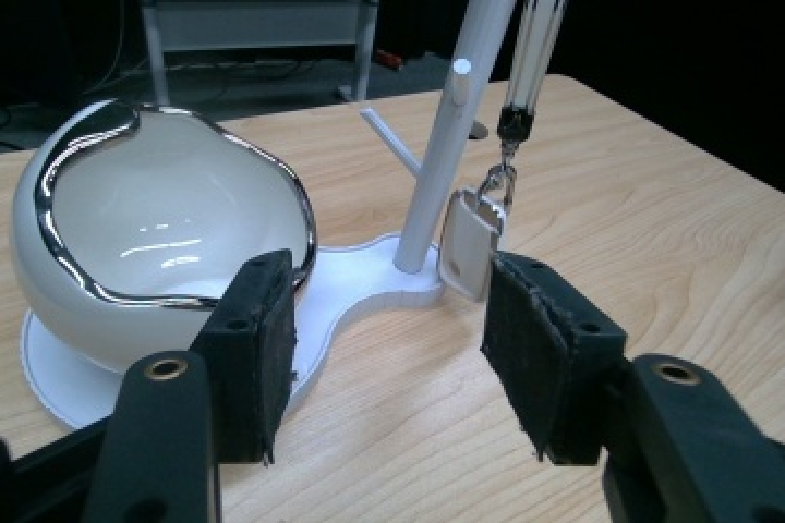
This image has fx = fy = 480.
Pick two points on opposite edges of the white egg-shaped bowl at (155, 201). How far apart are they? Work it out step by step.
Actual span ≈ 13.2 cm
Edge pixels: (23, 290), (268, 153)
Span in pixels = √((268 − 23)² + (290 − 153)²) = 281 px
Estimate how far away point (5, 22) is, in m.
1.26
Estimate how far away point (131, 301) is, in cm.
17.3
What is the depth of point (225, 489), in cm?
21.8
